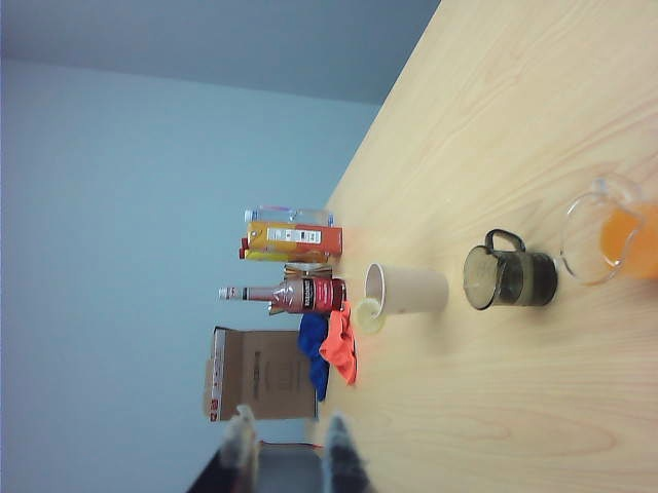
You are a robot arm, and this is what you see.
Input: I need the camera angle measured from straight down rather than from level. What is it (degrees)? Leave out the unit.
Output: 77
